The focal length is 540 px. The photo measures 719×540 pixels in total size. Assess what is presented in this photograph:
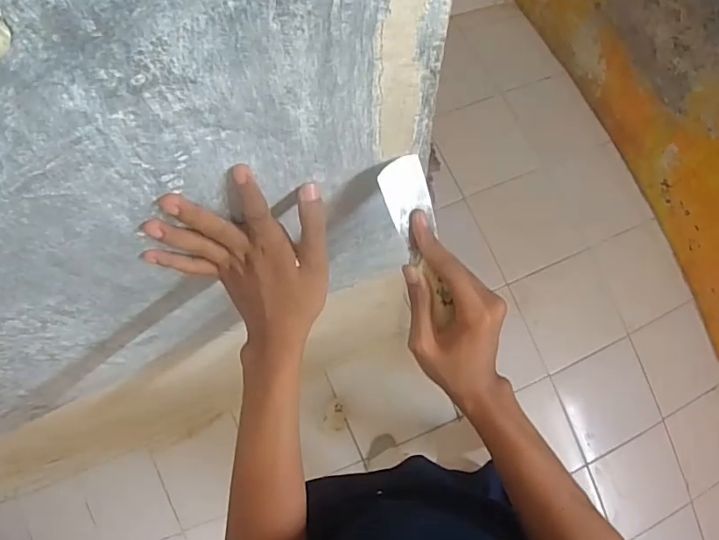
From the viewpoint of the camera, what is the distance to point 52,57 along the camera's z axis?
0.597ft

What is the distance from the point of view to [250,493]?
40.8 centimetres

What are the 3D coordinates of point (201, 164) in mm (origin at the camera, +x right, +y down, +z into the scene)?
(-96, -65, 314)

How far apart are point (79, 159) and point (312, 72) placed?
0.131 metres

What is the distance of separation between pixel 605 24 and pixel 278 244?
1609 millimetres

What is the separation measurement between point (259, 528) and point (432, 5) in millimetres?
389

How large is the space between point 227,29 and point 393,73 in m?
0.113

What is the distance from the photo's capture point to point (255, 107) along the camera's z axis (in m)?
0.282

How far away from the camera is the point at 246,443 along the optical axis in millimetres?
424

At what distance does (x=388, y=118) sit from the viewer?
349 millimetres

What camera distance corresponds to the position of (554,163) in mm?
1751

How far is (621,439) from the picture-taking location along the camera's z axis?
5.082 feet

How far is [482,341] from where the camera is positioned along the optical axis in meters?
0.432

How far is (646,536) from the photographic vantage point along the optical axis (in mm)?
1480

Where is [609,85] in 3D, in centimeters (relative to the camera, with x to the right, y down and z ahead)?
(86.2, -65.7, 165.7)

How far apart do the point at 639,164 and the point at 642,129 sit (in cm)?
16.0

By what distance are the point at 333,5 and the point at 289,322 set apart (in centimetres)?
26.4

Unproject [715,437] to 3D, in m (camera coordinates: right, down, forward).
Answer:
(1.278, 0.571, 1.558)
